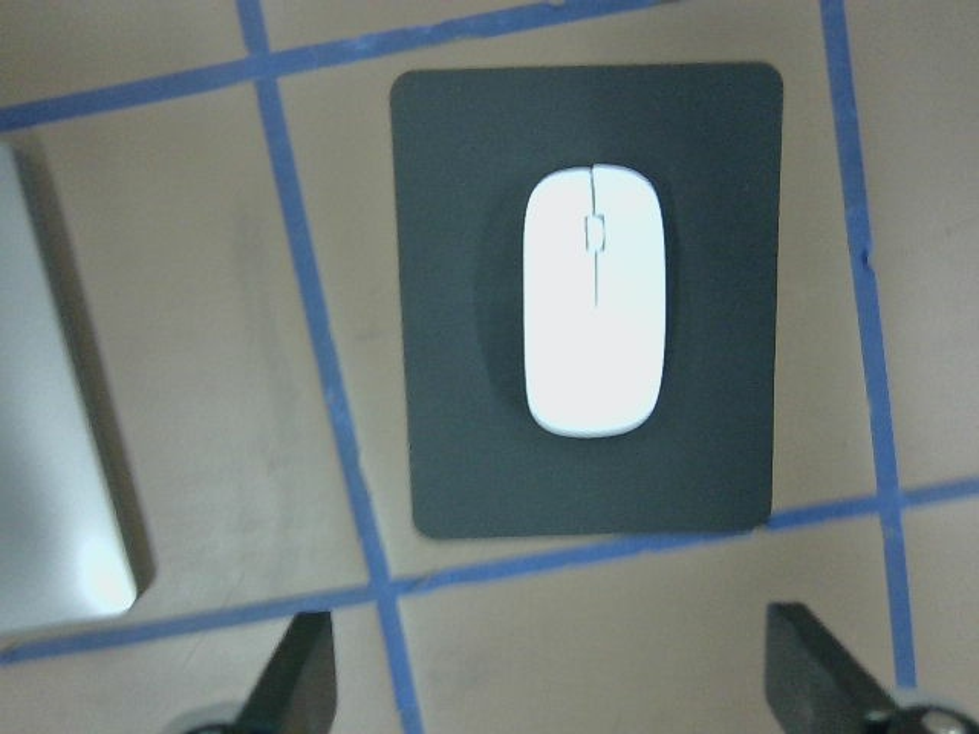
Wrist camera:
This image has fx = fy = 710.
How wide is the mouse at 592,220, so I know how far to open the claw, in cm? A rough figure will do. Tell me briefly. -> The physical width of the mouse at 592,220 comes out to 6 cm.
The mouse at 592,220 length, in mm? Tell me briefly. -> In real life, the mouse at 592,220 is about 112 mm long.
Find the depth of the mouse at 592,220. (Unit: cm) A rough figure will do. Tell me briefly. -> Along the camera's viewing axis, the mouse at 592,220 is 28 cm out.
